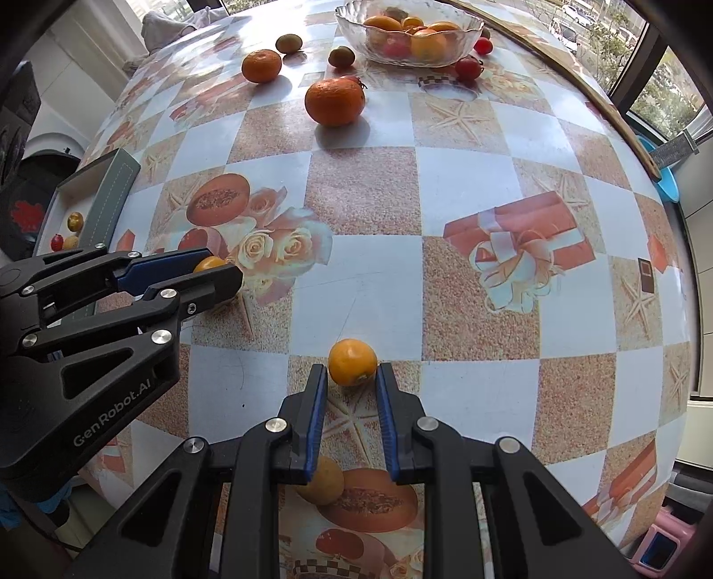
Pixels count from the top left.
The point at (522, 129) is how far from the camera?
About 14.0 centimetres from the camera.

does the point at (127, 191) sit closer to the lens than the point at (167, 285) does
No

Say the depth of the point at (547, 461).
Depth: 10.4 centimetres.

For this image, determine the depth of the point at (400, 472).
The point at (400, 472) sits about 6.2 centimetres away.

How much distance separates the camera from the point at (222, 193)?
The point at (222, 193) sits about 16.1 centimetres away.

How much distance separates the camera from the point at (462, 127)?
I'd say 14.6 centimetres.

